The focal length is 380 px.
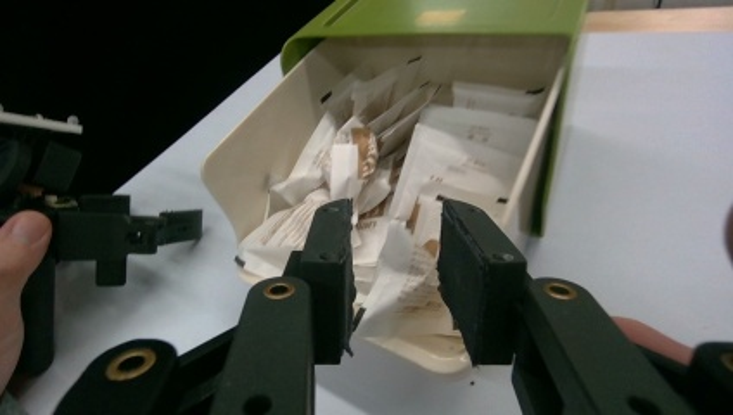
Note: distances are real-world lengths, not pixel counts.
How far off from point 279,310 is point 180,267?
0.865ft

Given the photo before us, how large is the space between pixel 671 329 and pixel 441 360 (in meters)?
0.13

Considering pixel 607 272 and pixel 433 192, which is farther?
pixel 607 272

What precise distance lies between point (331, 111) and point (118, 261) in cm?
17.4

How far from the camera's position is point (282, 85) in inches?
7.79

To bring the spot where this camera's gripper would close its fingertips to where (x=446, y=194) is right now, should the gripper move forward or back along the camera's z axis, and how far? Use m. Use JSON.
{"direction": "forward", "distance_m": 0.071}

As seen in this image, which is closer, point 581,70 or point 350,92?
point 350,92

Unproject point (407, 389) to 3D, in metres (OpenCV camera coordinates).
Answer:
(0.021, 0.094, 0.192)

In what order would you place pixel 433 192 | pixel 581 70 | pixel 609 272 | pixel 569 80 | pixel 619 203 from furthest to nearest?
pixel 581 70, pixel 619 203, pixel 609 272, pixel 433 192, pixel 569 80

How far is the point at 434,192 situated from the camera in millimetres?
184

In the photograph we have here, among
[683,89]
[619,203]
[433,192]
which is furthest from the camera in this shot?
[683,89]

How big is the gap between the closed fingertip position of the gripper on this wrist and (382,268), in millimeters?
39

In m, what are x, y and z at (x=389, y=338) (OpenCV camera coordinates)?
(0.009, 0.052, 0.148)

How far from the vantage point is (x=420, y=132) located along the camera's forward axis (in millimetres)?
189

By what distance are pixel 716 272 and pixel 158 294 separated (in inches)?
13.64

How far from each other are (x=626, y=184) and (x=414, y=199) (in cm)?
15.6

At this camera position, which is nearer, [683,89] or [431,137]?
[431,137]

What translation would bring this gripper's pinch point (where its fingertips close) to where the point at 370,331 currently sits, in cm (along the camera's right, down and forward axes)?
(-0.7, 4.0, 2.9)

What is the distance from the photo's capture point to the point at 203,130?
0.42 meters

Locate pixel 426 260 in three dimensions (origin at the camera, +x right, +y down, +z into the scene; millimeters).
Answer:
(22, 20, 140)

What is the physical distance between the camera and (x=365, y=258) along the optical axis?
0.19 meters

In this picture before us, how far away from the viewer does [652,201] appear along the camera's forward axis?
23.0cm

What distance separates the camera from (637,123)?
0.907 ft

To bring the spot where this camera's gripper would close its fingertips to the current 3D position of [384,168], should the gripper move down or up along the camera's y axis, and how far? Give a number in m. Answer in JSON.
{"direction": "up", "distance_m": 0.028}

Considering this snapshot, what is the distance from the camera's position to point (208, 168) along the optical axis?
6.83 inches

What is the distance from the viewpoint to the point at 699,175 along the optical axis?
23.5 centimetres

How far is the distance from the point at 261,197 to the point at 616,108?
277 millimetres
